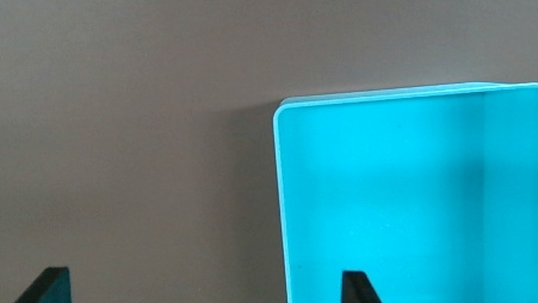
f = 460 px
Operator: how far to the bin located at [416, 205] from the fingertips
In cm, please.
Robot: ~40.9cm
